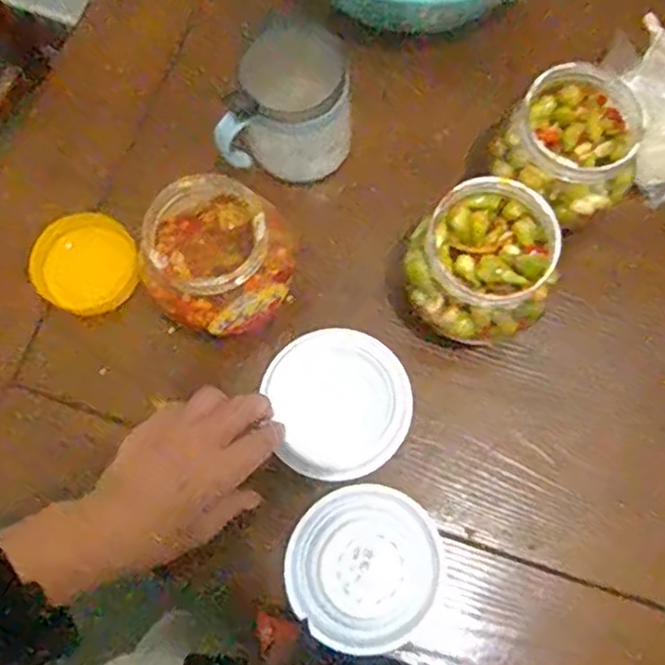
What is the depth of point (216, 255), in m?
0.44
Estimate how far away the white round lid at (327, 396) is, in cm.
50.4
